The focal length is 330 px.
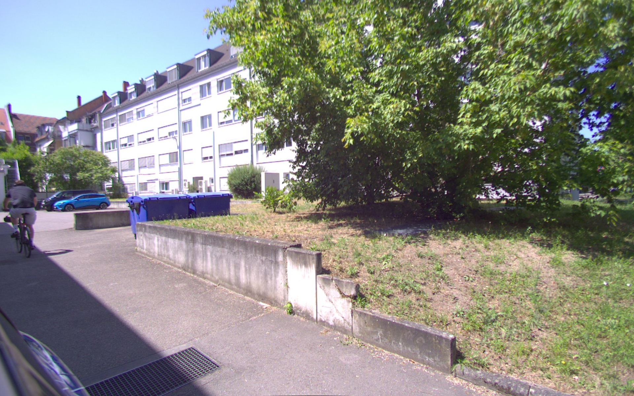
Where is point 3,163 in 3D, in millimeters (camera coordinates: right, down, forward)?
(-35996, -3738, 38417)

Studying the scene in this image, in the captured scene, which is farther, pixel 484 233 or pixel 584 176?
pixel 584 176

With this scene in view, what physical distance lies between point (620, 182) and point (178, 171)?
37.2m

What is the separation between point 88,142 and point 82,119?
40.8 ft

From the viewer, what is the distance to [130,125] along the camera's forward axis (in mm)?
43040

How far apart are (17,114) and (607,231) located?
314 feet

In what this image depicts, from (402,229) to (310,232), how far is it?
1.41 meters

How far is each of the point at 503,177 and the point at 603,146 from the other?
4.86ft

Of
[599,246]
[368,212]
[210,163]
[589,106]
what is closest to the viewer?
[599,246]

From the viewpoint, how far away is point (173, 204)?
8401 mm

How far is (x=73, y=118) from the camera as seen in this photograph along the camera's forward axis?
57348mm

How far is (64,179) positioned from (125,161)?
729 centimetres

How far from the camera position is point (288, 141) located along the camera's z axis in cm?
784

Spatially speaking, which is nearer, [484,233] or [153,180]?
[484,233]

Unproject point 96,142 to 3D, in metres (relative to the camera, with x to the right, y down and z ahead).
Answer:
(-32.88, -8.04, 50.25)

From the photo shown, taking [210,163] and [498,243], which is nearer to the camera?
[498,243]

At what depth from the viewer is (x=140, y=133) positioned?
1635 inches

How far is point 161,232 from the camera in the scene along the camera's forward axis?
670cm

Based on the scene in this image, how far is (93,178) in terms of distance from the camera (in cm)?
4113

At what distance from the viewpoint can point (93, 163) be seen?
42.8 meters

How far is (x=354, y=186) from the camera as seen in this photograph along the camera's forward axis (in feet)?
23.5

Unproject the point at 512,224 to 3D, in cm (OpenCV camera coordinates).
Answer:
(346, 46, 568)

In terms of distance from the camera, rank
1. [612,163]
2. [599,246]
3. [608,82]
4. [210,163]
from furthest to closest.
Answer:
1. [210,163]
2. [612,163]
3. [599,246]
4. [608,82]
